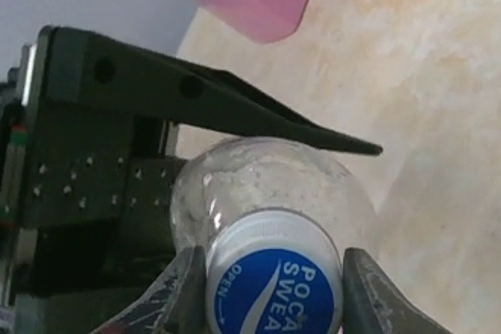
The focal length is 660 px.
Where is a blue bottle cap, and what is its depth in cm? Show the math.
Pixel: (272, 254)
Edges: (207, 290), (340, 290)
Apparent size = 340 - 207 = 133 px
True size ~ 2.5 cm
Depth = focal length * true size / apparent size = 660 * 2.5 / 133 = 12.4 cm
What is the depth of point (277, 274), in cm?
12.5
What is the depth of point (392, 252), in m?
0.330
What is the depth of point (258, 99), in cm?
26.6
